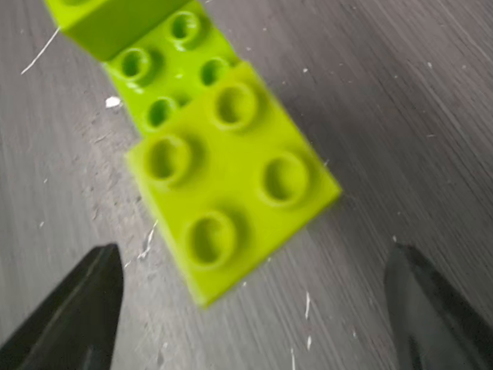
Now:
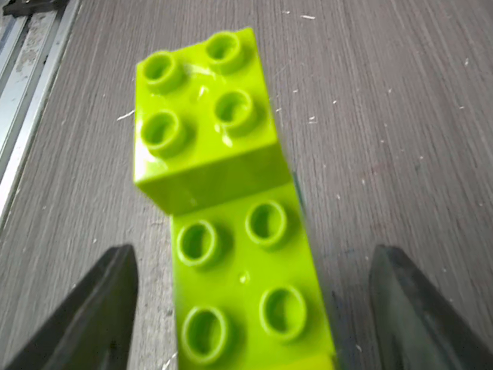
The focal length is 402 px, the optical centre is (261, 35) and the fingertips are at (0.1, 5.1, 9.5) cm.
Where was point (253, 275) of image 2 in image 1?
[186, 69]
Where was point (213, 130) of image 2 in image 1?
out of view
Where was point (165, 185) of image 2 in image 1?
[88, 26]
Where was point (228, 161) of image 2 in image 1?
out of view
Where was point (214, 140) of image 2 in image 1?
out of view
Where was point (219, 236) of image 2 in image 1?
[149, 55]
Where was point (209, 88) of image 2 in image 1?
out of view
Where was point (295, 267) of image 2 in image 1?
[214, 48]
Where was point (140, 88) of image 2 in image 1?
out of view
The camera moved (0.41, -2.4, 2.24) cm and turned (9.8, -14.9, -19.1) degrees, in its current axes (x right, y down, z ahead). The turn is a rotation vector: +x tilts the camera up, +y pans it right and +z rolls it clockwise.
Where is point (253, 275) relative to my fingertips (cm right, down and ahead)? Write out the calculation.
Same point in image 1: (186, 69)
Lens distortion: small, but non-square pixels can throw off triangulation
Estimated depth ≈ 8.4 cm
Right of the camera ≈ -0.2 cm
Down from the camera ≈ 4.7 cm
Offset = (right, down, depth) - fingertips = (-0.2, 4.7, 8.4) - (0.1, 5.1, 9.5) = (-0.3, -0.4, -1.1) cm
Between the fingers? yes
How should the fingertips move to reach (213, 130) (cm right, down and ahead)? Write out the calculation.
Same point in image 1: out of view, so can't triangulate
Estimated depth ≈ 8.9 cm
Right of the camera ≈ -1.1 cm
Down from the camera ≈ 1.9 cm
Offset = (right, down, depth) - fingertips = (-1.1, 1.9, 8.9) - (0.1, 5.1, 9.5) = (-1.2, -3.2, -0.6) cm
Between the fingers? no
